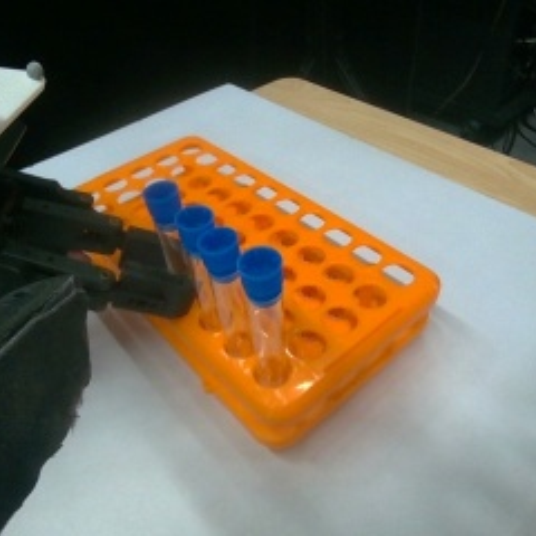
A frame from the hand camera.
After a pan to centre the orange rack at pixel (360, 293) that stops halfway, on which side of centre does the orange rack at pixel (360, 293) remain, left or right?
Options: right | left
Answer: right
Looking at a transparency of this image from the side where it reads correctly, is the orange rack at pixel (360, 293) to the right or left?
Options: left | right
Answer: right
